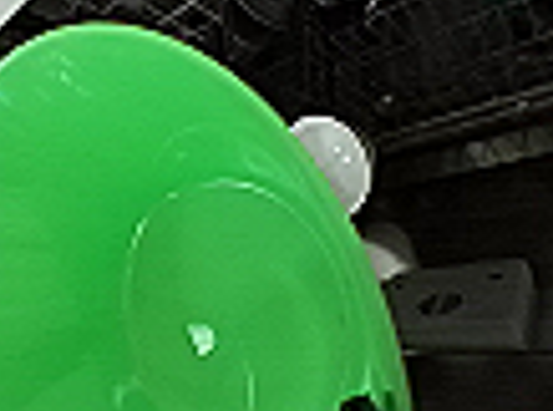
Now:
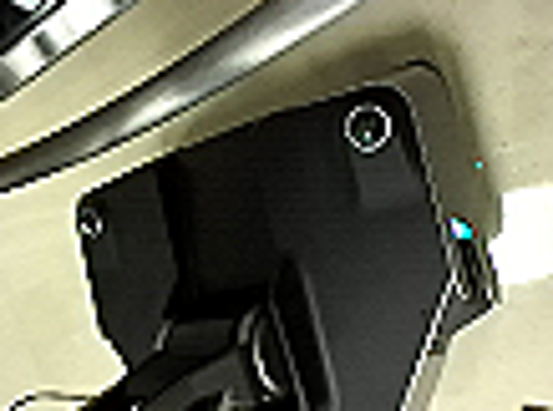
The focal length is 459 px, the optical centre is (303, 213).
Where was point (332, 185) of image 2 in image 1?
out of view
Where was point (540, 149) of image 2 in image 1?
out of view
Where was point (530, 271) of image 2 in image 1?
out of view
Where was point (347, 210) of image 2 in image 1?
out of view
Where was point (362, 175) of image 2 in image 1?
out of view
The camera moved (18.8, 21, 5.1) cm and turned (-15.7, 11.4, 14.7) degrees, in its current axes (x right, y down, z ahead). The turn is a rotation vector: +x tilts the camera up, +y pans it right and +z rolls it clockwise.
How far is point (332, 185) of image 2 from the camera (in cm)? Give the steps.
Same point in image 1: out of view, so can't triangulate
Estimated depth: about 57.6 cm
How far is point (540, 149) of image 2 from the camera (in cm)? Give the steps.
Same point in image 1: out of view, so can't triangulate
Estimated depth: about 71.2 cm
